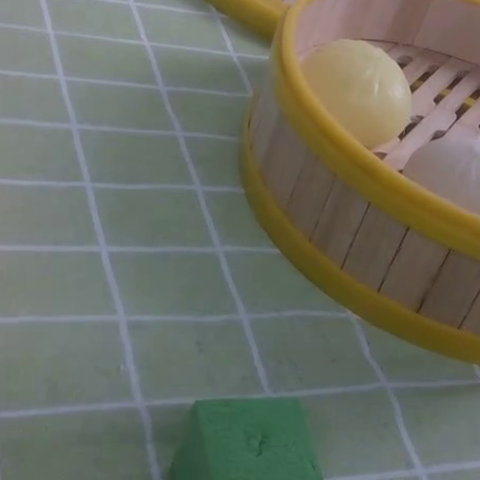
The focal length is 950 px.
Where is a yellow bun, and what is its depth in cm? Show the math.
Location: (354, 74)
Edges: (327, 43), (399, 133)
Size in the image = √((399 - 327)² + (133 - 43)²) = 115 px
Actual size ≈ 5.3 cm
Depth = focal length · actual size / size in the image = 950 · 5.3 / 115 = 43.8 cm
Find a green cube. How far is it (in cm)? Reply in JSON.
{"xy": [247, 478], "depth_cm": 27.3}
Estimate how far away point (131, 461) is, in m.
0.304
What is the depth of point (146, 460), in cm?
30.6
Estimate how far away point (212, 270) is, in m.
0.384
